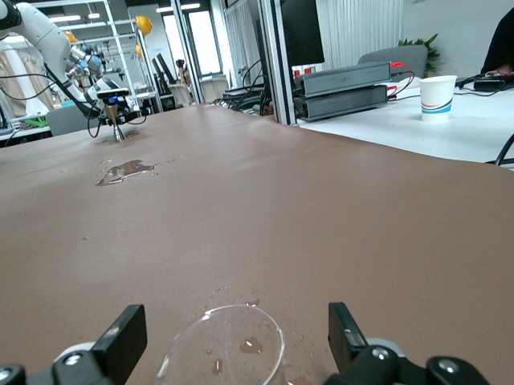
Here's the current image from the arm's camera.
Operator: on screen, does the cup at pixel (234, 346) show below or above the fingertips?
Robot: below
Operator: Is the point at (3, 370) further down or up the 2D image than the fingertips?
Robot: down
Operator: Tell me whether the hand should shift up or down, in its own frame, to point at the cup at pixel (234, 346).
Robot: down
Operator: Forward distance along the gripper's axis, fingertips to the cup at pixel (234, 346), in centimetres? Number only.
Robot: 3.2
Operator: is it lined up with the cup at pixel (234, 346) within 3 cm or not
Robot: no
